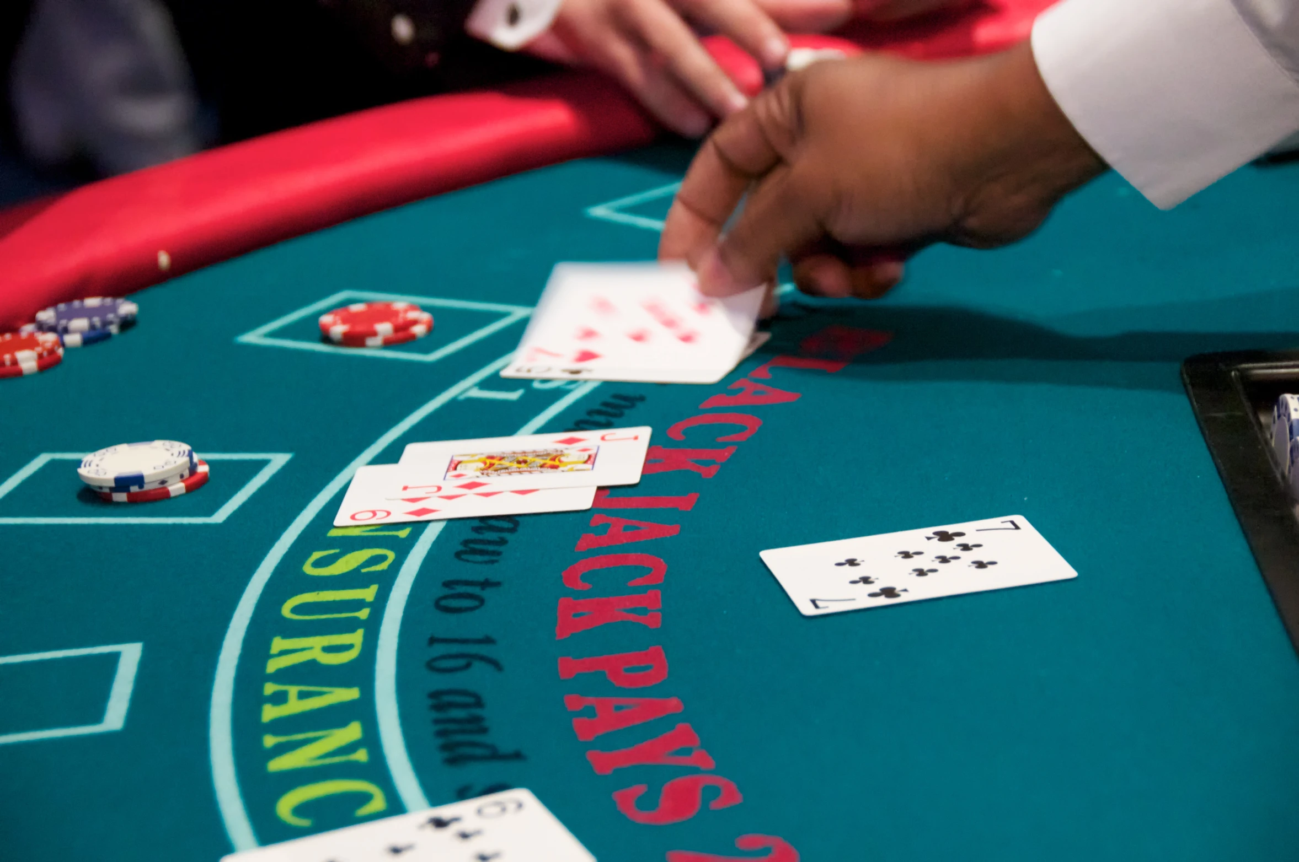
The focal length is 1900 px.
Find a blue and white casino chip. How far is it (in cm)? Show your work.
Pixel: (138, 465)
Edge pixels: (77, 473), (198, 458)
Size in the image = √((198 − 77)² + (473 − 458)²) = 122 px
Real size ≈ 3.8 cm
Distance = focal length × real size ÷ size in the image = 1900 × 3.8 ÷ 122 = 59.2 cm
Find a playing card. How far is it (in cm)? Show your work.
Pixel: (915, 565)
Edge pixels: (777, 578), (1055, 552)
Size in the image = √((1055 − 777)² + (578 − 552)²) = 279 px
Real size ≈ 7.7 cm
Distance = focal length × real size ÷ size in the image = 1900 × 7.7 ÷ 279 = 52.4 cm
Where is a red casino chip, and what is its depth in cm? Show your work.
Pixel: (372, 319)
Edge pixels: (321, 325), (430, 314)
Size in the image = √((430 − 321)² + (325 − 314)²) = 110 px
Real size ≈ 4.1 cm
Distance = focal length × real size ÷ size in the image = 1900 × 4.1 ÷ 110 = 70.8 cm
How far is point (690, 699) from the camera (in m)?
0.48
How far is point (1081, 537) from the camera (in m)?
0.54
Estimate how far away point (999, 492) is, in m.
0.57
